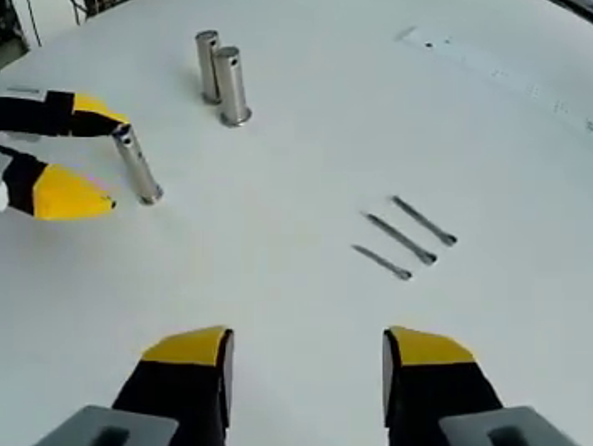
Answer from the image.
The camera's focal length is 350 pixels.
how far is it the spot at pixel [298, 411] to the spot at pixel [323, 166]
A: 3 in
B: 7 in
B
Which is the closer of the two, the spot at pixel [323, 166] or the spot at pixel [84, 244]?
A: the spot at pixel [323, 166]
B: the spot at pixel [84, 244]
B
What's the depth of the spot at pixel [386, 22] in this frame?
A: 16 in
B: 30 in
A
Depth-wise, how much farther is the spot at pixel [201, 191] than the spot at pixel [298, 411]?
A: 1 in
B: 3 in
B
